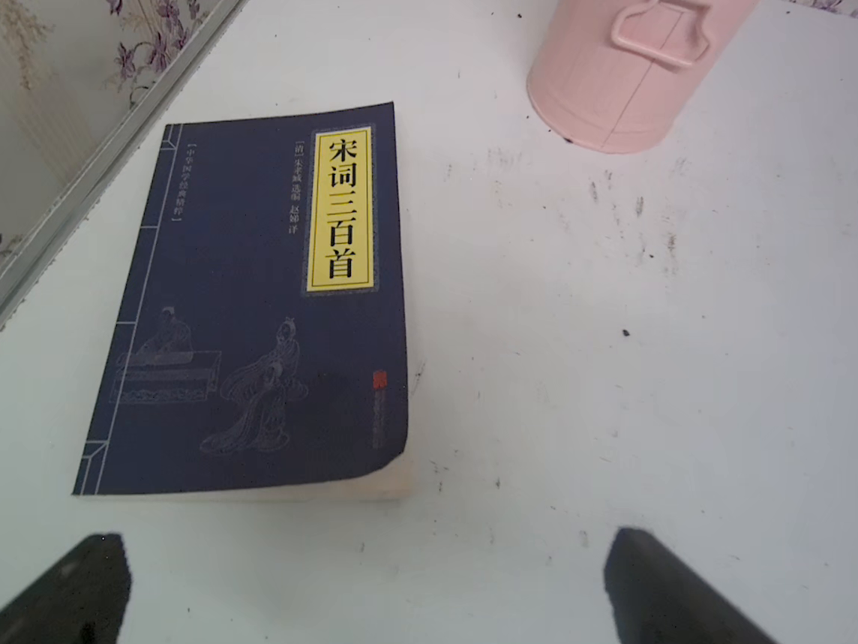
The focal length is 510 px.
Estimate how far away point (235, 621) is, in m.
0.182
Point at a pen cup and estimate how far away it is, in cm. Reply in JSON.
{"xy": [640, 21], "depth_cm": 23.2}
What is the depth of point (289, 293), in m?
0.229
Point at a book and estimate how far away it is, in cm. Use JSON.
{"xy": [266, 293], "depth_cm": 23.0}
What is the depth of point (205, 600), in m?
0.185
